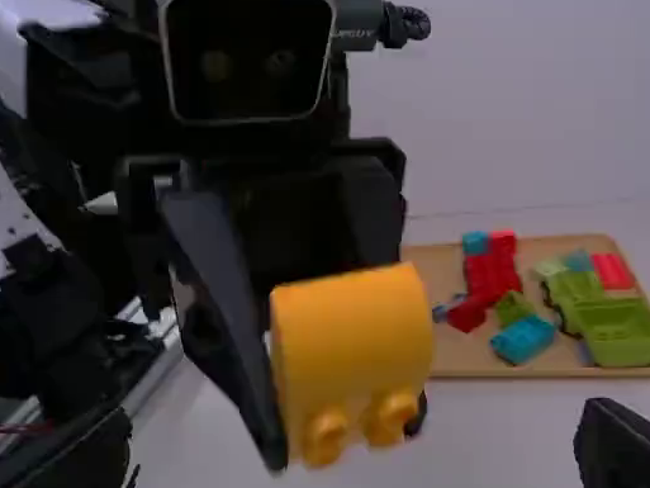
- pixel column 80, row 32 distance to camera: 10 in.
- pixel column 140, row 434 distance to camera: 20 in.
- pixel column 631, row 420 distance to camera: 3 in.
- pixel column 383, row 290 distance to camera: 4 in.
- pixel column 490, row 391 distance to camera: 18 in.
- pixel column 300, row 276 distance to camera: 7 in.
